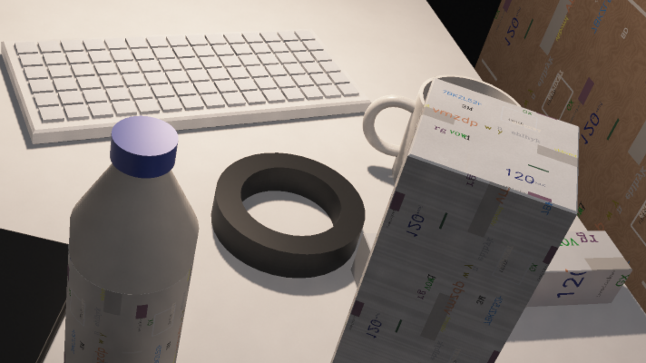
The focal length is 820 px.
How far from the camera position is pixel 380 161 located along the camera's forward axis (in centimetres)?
71.4

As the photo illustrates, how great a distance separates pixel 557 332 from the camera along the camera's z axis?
59.9cm

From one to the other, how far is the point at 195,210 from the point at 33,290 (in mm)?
141

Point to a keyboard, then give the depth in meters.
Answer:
[175, 81], 0.708 meters

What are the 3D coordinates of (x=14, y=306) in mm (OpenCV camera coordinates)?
(-187, 76, 499)

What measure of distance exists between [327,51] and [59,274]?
0.384 metres

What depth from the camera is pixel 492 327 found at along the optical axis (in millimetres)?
353

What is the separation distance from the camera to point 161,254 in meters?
0.390

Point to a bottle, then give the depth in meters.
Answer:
[131, 259], 0.385 meters

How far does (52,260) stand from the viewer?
1.750 feet

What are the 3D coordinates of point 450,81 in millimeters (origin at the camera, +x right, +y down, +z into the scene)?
(107, -84, 693)

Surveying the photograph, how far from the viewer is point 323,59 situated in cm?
79.3

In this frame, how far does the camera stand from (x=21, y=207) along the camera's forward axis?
1.889 ft

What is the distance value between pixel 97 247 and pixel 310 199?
284 mm

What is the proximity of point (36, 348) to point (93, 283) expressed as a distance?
0.365 ft

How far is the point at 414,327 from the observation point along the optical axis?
0.365 m
